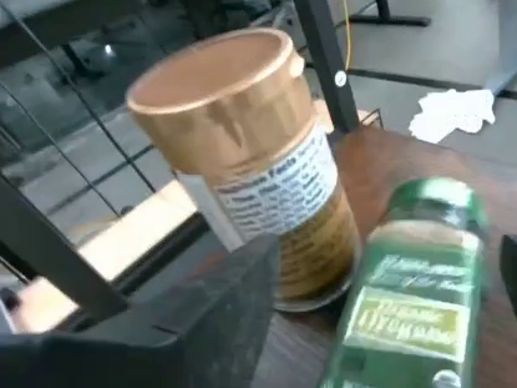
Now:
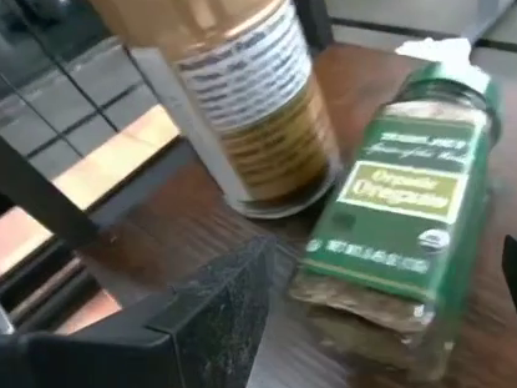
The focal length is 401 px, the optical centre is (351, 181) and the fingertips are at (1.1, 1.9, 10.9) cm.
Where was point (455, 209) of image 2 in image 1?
[462, 345]
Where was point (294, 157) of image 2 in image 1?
[320, 260]
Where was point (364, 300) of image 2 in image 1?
out of view
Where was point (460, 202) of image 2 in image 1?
[465, 337]
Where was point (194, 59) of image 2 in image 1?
[233, 184]
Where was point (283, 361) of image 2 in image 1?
out of view
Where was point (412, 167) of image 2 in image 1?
[416, 297]
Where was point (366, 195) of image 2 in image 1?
[375, 328]
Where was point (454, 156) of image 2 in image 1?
[453, 284]
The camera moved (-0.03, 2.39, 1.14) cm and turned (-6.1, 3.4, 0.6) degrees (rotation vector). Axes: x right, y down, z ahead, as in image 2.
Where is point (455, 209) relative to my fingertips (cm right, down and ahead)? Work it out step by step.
Same point in image 1: (462, 345)
Lens distortion: small
Corrected for the turn = (462, 345) rotated by (6.1, -3.4, -0.6) degrees = (435, 294)
Disparity in y = 294 - 209 = 85 px
Pixels from centre = 294 - 181 = 113 px
Depth = (focal length * move down - pixels from centre * move ahead) / disparity = (401 * 2.39 - 113 * 1.14) / 85 = (958.39 - 128.82) / 85 = 829.57 / 85 = 9.8 cm
Right of the camera = (x - centre x) * depth / focal length = (455 - 351) * 9.8 / 401 = 2.5 cm
Down from the camera = (y - centre y) * depth / focal length = (209 - 181) * 9.8 / 401 = 0.7 cm
From the fingertips = (right, down, depth) - fingertips = (2.5, 0.7, 9.8) - (1.1, 1.9, 10.9) = (1.4, -1.2, -1.1) cm
Is that point where the fingertips would close? maybe
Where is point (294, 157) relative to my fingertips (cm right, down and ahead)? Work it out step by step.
Same point in image 1: (320, 260)
Lens distortion: small
Corrected for the turn = (320, 260) rotated by (6.1, -3.4, -0.6) degrees = (297, 217)
Disparity in y = 217 - 157 = 60 px
Pixels from centre = 217 - 181 = 36 px
Depth = (focal length * move down - pixels from centre * move ahead) / disparity = (401 * 2.39 - 36 * 1.14) / 60 = (958.39 - 41.04) / 60 = 917.35 / 60 = 15.3 cm
Right of the camera = (x - centre x) * depth / focal length = (294 - 351) * 15.3 / 401 = -2.2 cm
Down from the camera = (y - centre y) * depth / focal length = (157 - 181) * 15.3 / 401 = -0.9 cm
From the fingertips = (right, down, depth) - fingertips = (-2.2, -0.9, 15.3) - (1.1, 1.9, 10.9) = (-3.3, -2.8, 4.4) cm
Is that point where the fingertips would close? no
